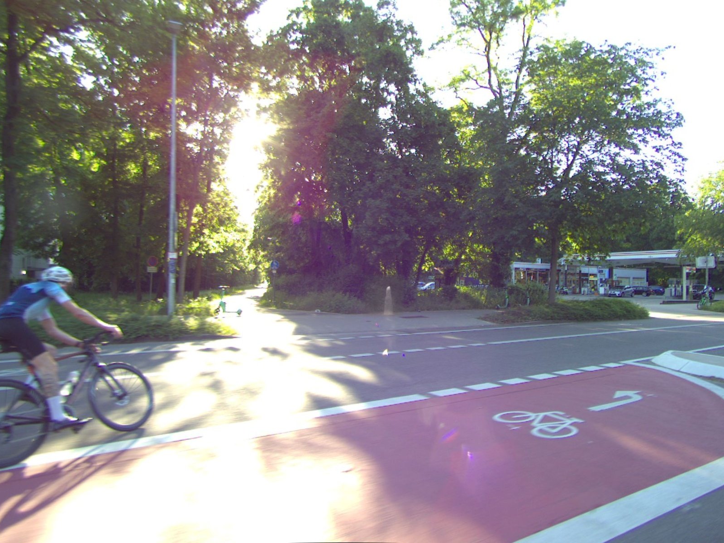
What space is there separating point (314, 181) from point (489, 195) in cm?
1456

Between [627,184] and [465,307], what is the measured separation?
9.13m

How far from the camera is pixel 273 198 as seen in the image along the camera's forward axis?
135 feet

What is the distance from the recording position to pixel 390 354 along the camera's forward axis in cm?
879

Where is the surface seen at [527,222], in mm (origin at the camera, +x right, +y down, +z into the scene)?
(6913, -1966, 18940)

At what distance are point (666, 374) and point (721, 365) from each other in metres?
0.90

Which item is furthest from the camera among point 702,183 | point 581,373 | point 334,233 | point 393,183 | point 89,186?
point 334,233

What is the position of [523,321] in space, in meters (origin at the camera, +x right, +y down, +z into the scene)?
(6.11, 1.83, 17.07)

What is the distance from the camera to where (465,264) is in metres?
37.1

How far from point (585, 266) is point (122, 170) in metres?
65.2

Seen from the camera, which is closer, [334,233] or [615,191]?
[615,191]

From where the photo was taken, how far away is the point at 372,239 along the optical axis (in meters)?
23.8

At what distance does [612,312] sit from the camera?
20.6 meters

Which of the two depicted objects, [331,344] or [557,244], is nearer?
[331,344]

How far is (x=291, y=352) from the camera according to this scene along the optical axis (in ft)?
29.7

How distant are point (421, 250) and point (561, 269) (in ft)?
153

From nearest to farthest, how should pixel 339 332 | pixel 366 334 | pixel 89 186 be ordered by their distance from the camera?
pixel 366 334 → pixel 339 332 → pixel 89 186

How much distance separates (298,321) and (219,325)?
10.2 ft

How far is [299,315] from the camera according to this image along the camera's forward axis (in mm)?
17618

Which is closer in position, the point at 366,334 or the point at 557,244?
the point at 366,334

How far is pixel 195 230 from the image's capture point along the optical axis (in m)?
28.5

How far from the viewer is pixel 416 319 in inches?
677

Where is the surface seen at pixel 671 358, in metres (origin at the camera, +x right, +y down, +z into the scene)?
(5.37, 1.45, 7.90)
